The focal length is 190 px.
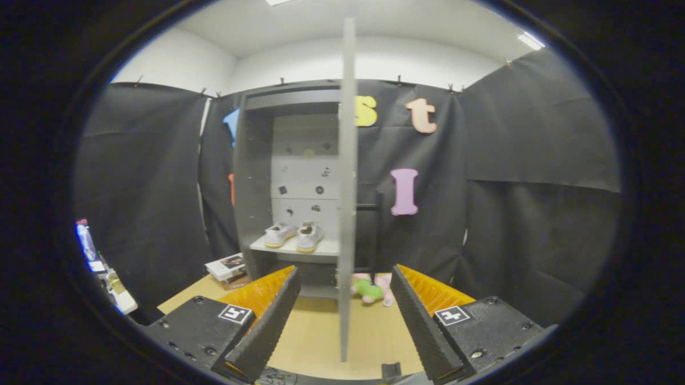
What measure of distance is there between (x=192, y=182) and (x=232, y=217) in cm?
43.4

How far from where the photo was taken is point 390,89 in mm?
995

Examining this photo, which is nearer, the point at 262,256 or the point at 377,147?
the point at 262,256

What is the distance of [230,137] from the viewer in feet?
3.536

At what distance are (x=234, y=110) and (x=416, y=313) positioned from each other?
1.537m

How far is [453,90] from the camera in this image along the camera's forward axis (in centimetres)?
91.7

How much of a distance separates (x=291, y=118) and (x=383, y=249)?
39.75 inches

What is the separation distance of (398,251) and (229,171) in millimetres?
1265

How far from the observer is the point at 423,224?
1.046 metres

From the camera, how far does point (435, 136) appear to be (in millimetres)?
980

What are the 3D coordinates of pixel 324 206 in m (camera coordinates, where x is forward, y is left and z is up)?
(0.826, 0.083, -0.074)

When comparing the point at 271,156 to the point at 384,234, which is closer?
the point at 271,156

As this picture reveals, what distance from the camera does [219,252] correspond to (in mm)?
1070

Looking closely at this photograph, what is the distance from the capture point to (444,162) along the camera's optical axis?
39.29 inches

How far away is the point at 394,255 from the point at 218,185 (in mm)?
1291

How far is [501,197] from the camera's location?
26.74 inches

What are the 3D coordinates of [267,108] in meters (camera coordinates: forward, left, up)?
(0.558, 0.269, 0.345)

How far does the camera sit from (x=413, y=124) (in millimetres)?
994

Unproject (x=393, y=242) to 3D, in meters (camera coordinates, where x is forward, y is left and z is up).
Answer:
(1.082, -0.317, -0.359)

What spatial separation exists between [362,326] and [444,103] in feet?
4.823
